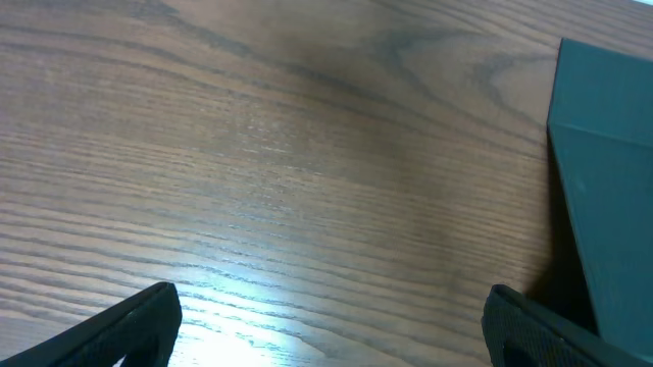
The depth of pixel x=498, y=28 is 28.5cm.
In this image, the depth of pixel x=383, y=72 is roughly 27.3cm.
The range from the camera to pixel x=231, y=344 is 25.5cm.
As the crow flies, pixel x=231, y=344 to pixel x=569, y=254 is 29.7cm.
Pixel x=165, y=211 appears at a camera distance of 25.2cm.
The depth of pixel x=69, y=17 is 24.7cm.
